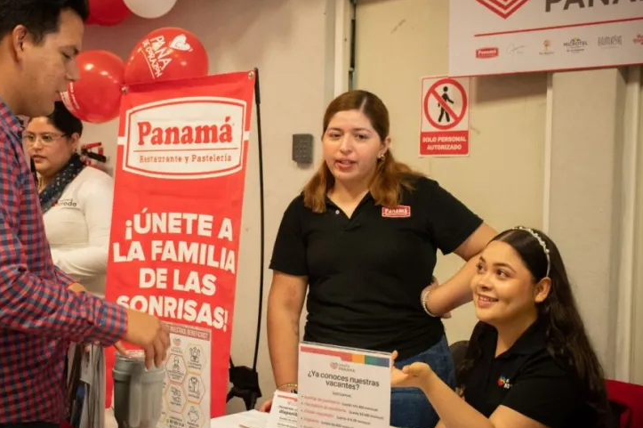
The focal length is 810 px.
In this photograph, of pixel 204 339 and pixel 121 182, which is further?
pixel 121 182

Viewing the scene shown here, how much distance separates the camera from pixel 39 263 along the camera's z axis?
1.30 meters

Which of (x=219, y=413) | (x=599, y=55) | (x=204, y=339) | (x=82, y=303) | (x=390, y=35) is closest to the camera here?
(x=82, y=303)

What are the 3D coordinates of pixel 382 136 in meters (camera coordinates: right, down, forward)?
(0.16, -0.21, 2.18)

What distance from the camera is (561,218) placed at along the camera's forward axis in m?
2.91

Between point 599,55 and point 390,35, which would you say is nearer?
point 599,55

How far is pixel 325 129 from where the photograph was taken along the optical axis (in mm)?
2215

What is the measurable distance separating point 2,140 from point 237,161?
68 cm

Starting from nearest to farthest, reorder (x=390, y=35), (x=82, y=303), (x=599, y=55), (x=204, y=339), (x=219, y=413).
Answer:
(x=82, y=303) < (x=204, y=339) < (x=219, y=413) < (x=599, y=55) < (x=390, y=35)

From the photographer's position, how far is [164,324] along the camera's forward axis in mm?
1425

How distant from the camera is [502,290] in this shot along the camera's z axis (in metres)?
1.77

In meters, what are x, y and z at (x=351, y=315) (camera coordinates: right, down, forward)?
(0.08, 0.26, 2.05)

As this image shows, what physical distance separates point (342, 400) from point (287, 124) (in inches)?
92.0

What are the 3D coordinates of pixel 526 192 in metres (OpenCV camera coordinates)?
(0.77, -0.08, 3.11)

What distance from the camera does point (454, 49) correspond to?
3110 millimetres

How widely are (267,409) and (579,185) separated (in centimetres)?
152

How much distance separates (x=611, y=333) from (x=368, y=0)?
1.68m

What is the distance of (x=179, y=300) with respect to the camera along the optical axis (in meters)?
1.92

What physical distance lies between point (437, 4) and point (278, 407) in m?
2.16

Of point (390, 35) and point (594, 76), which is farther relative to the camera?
point (390, 35)

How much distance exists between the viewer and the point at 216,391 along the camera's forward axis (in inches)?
71.1

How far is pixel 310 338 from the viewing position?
7.04ft

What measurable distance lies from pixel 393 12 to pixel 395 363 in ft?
6.06
